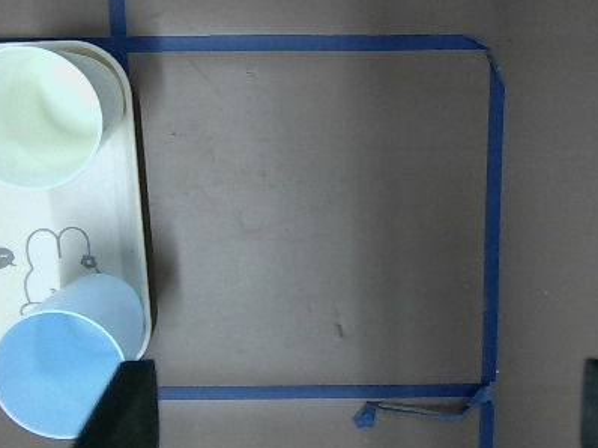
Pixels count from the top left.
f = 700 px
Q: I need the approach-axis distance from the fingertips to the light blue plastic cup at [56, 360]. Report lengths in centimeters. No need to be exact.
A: 27 centimeters.
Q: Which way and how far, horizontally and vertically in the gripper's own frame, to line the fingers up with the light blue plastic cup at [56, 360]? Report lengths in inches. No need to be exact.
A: 7 inches to the left, 5 inches down.
